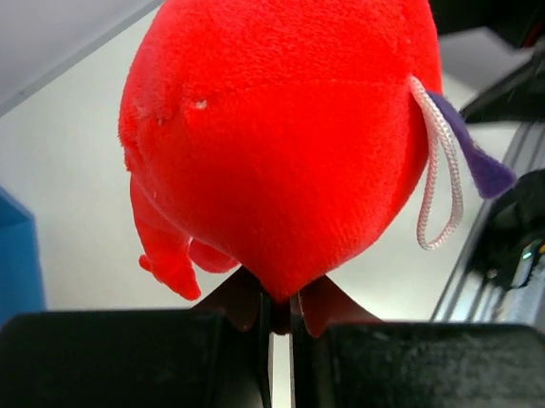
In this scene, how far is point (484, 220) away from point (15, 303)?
681mm

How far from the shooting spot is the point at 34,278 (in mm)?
472

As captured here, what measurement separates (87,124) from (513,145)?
0.749m

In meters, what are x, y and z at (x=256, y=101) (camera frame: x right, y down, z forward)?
(-0.003, -0.022, 0.079)

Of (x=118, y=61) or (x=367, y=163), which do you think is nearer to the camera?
(x=367, y=163)

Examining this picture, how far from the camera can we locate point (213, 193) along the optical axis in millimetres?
85

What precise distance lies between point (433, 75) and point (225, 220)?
0.061 meters

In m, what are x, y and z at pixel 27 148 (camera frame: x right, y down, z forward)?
(-0.369, -0.084, 0.558)

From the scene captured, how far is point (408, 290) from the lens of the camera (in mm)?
536

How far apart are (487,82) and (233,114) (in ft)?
2.724

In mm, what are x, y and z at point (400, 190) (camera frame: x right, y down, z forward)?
(31, -3, 89)

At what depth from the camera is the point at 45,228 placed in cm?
51.0

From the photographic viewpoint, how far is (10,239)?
0.488 meters

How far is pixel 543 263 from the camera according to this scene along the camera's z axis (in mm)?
569

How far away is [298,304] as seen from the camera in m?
0.082

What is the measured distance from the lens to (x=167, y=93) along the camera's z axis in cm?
8.4

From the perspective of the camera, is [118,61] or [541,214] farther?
[118,61]

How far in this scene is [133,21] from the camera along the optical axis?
69.6 cm

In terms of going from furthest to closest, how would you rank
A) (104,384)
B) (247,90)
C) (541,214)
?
(541,214)
(247,90)
(104,384)

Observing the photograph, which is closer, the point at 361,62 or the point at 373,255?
the point at 361,62

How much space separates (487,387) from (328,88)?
0.064 meters

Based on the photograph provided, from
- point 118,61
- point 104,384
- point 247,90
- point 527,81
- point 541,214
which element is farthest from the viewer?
point 118,61

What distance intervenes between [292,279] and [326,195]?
22 millimetres
